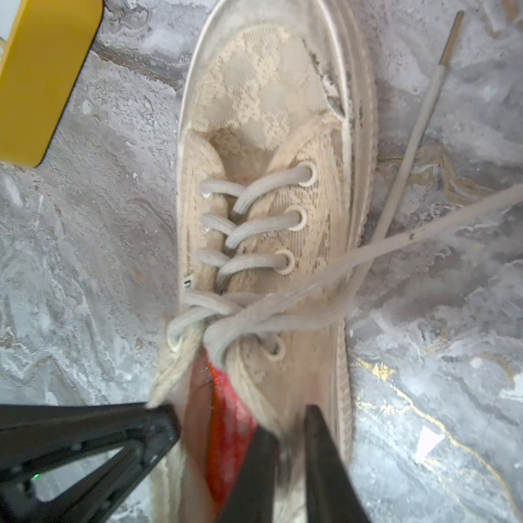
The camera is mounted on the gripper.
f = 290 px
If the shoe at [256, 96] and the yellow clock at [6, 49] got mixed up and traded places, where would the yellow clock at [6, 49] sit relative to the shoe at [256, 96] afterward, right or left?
Right.

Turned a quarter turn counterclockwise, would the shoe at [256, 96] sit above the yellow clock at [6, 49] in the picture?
Yes.

